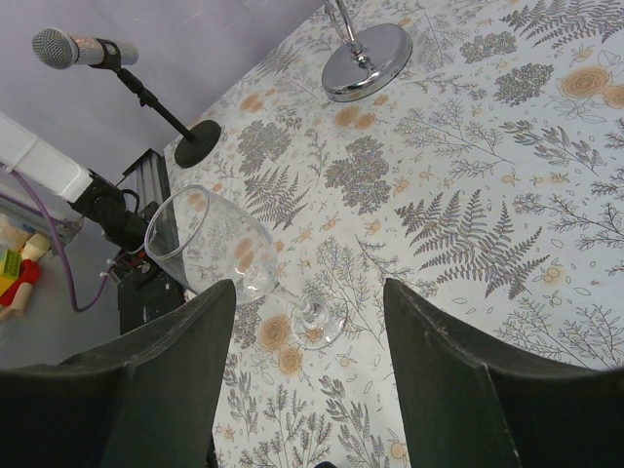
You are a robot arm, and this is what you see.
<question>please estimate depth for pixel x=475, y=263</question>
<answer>34 centimeters</answer>
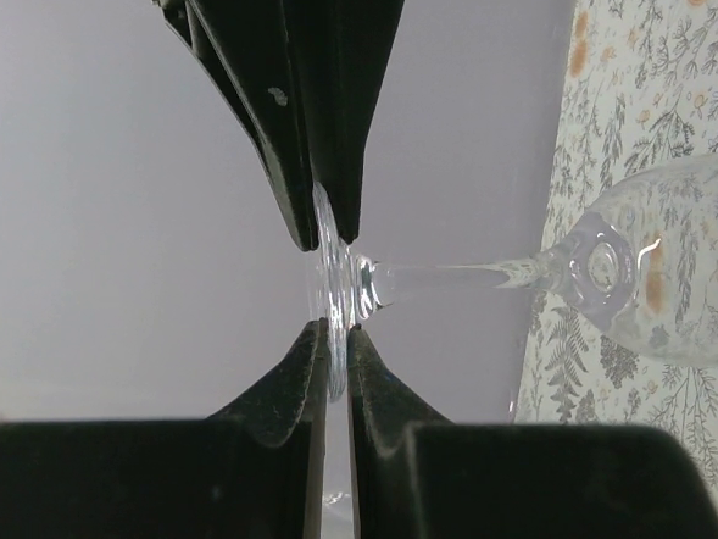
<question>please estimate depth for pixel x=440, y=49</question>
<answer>63 centimeters</answer>
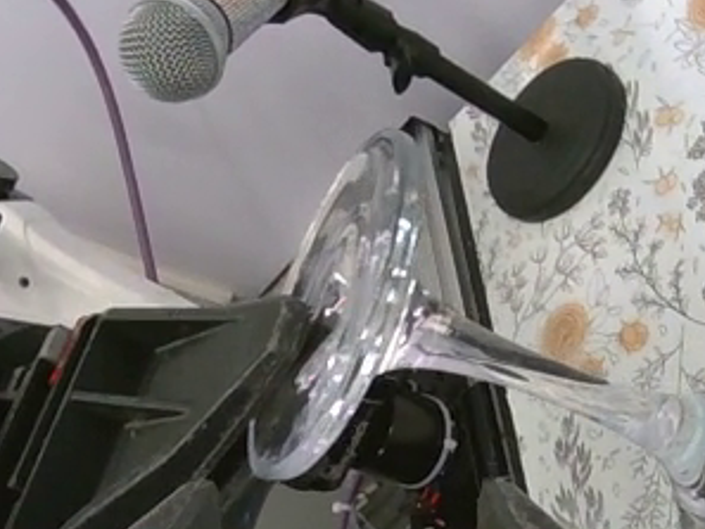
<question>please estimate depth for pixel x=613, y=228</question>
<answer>58 centimeters</answer>
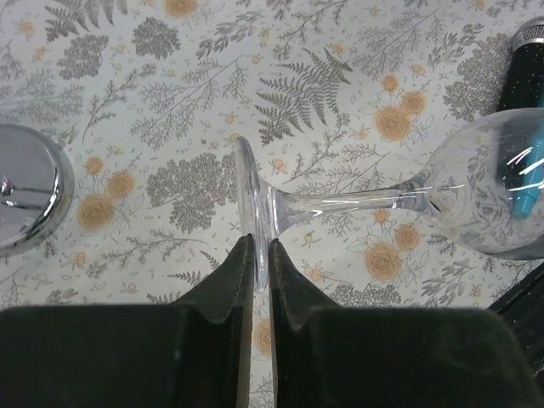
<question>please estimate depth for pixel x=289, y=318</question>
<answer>7 centimeters</answer>
